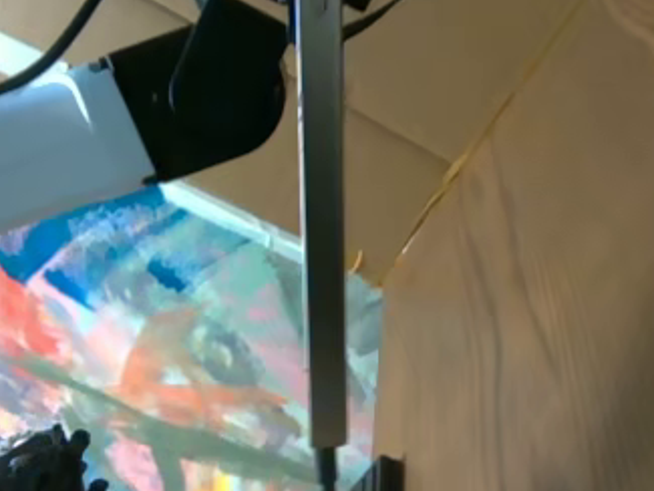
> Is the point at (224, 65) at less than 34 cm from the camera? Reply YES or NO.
YES
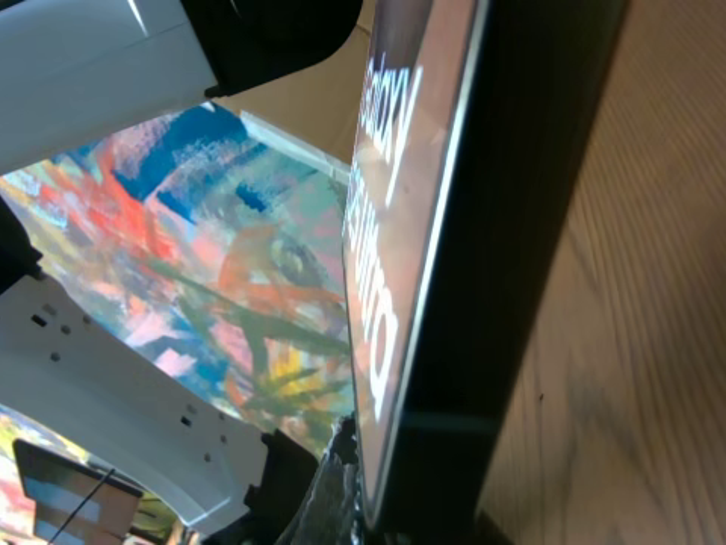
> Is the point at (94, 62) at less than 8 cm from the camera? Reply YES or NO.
NO
